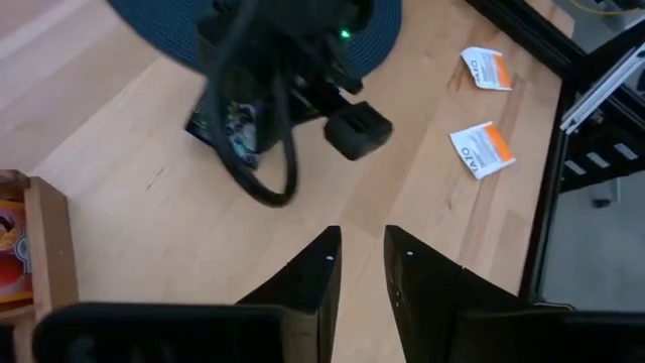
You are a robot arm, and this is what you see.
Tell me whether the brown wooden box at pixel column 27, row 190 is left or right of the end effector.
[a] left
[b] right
a
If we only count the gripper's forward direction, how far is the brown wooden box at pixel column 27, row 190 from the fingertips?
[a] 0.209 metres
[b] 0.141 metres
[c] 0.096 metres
c
